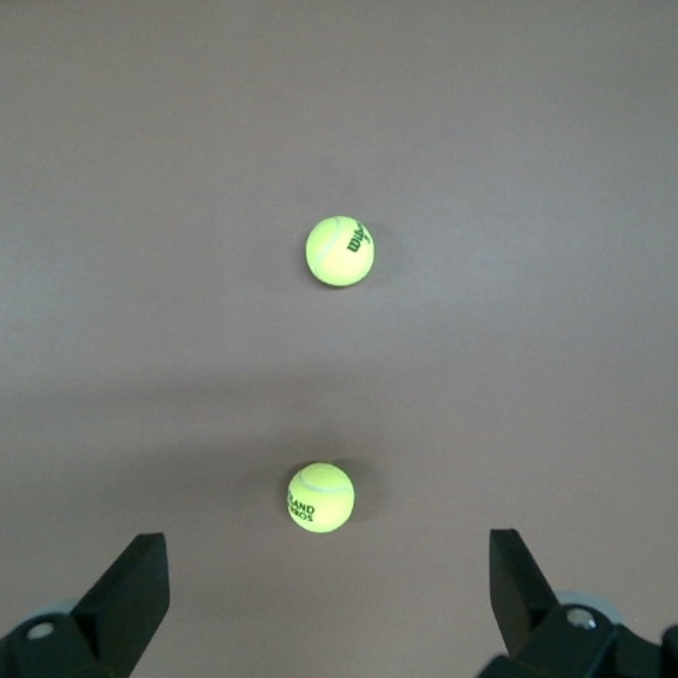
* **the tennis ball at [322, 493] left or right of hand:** Left
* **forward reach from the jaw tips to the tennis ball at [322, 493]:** 35cm
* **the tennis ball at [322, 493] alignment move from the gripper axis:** Left: 3cm, down: 13cm
